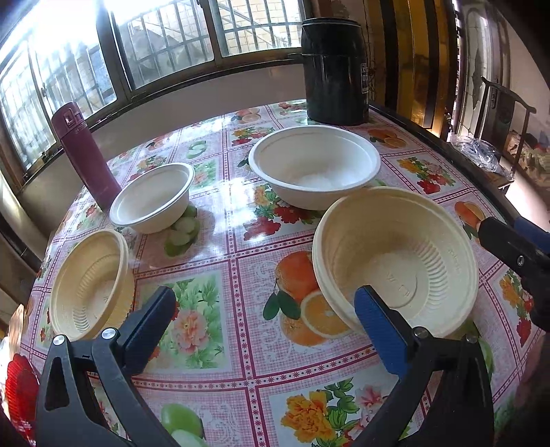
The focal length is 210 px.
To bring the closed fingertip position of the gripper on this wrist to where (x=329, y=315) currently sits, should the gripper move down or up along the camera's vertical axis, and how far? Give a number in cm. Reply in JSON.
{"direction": "down", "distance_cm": 3.8}

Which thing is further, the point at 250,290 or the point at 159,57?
the point at 159,57

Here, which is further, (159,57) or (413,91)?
(159,57)

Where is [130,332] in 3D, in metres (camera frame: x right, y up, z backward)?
(-0.053, -0.043, -0.065)

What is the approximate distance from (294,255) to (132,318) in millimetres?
154

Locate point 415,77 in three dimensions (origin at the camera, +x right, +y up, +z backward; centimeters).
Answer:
(88.6, 86.5, -76.0)

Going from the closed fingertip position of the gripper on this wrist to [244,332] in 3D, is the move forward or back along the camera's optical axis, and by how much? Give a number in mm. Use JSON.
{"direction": "forward", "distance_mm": 26}

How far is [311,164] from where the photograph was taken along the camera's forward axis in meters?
0.282

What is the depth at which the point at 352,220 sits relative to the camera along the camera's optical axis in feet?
0.585

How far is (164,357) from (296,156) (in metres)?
0.282

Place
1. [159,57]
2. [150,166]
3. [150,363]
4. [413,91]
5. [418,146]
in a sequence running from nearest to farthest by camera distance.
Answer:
[150,363]
[418,146]
[150,166]
[413,91]
[159,57]

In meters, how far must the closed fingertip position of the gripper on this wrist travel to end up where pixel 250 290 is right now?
0.058

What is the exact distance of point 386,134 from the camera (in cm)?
35.4

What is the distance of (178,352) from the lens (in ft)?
0.488

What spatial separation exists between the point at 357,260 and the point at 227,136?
38.0cm

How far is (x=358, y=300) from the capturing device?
99mm

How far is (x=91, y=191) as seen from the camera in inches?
12.17

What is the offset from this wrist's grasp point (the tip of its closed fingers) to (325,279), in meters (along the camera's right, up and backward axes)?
(0.039, 0.001, 0.003)

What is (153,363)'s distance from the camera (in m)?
0.141

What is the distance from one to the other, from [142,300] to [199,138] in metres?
0.391

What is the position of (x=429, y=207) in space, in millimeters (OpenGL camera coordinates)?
(158, 17, -156)

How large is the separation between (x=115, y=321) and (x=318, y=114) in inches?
19.60

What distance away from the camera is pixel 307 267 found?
0.621 feet

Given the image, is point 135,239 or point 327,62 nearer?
point 135,239

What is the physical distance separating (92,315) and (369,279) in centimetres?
30.8

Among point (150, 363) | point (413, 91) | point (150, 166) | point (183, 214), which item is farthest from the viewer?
point (413, 91)

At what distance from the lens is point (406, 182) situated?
0.246 m
